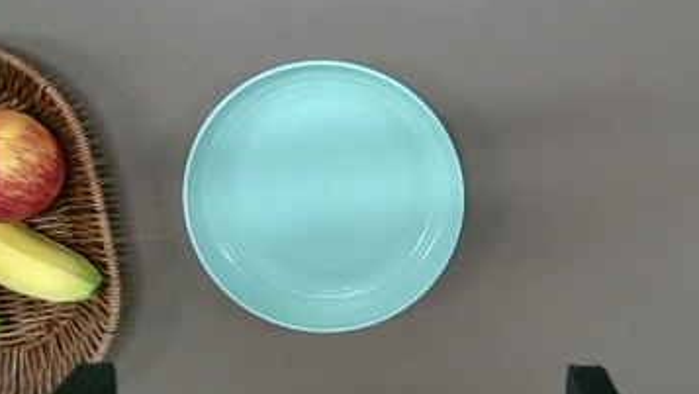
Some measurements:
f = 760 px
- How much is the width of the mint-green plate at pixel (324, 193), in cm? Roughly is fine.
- I'd say 20 centimetres.
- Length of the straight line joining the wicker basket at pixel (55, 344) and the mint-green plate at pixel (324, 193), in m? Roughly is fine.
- I'd say 0.23 metres.
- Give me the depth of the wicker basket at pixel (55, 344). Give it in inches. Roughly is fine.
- 22 inches, roughly.
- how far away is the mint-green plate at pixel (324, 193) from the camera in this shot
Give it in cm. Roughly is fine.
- 55 centimetres from the camera.
